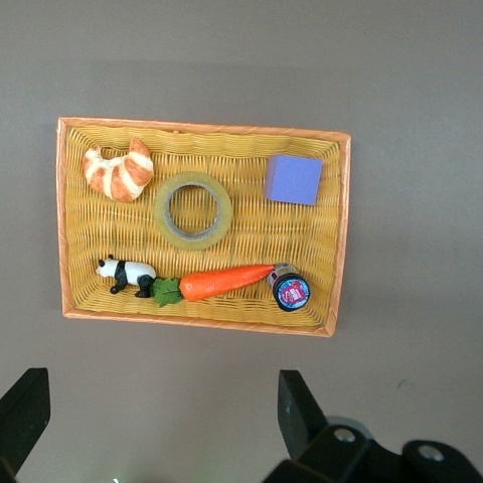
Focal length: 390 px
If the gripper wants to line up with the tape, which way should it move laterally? right
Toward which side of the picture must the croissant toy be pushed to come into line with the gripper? right
